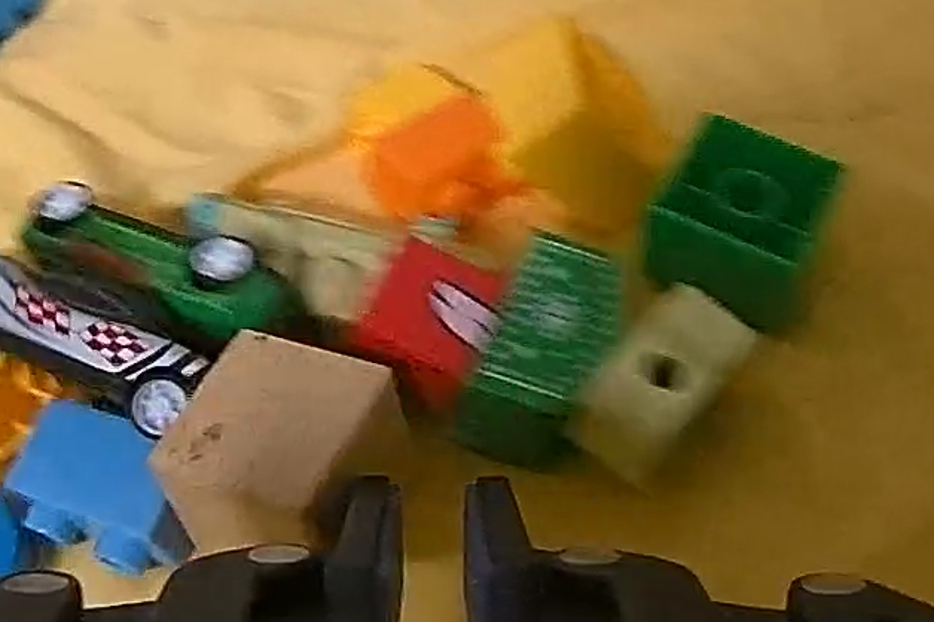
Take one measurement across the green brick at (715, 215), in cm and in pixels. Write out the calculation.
Physical span ~ 3.1 cm
Edges: (657, 192), (815, 254)
Apparent span = sqrt((815 - 657)**2 + (254 - 192)**2) = 170 px
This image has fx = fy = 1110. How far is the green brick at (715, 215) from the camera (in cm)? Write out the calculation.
Distance = focal length * physical span / apparent span = 1110 * 3.1 / 170 = 20.2 cm
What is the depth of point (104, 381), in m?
0.183
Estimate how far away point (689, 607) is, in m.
0.090
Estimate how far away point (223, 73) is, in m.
0.276
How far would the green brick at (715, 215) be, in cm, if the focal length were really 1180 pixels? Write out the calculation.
Distance = focal length * physical span / apparent span = 1180 * 3.1 / 170 = 21.5 cm
